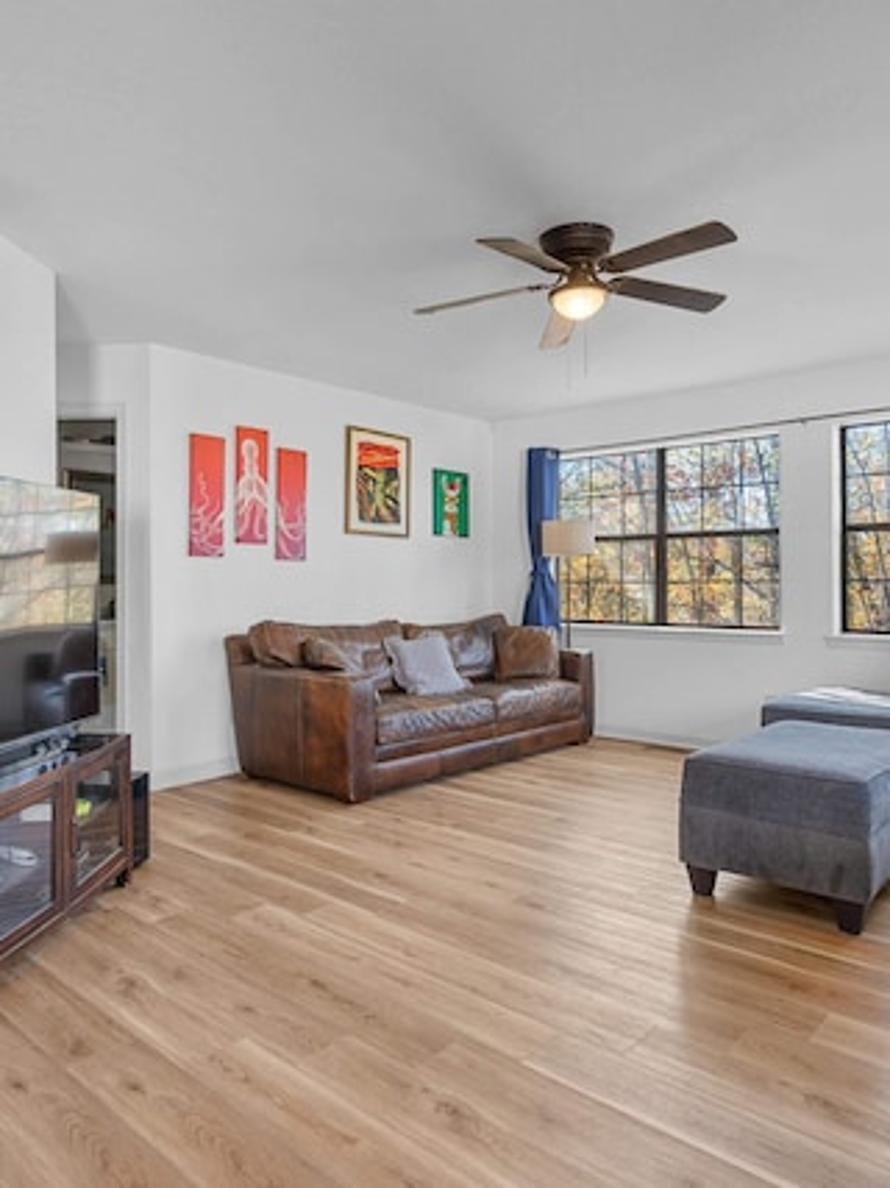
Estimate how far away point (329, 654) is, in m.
4.496
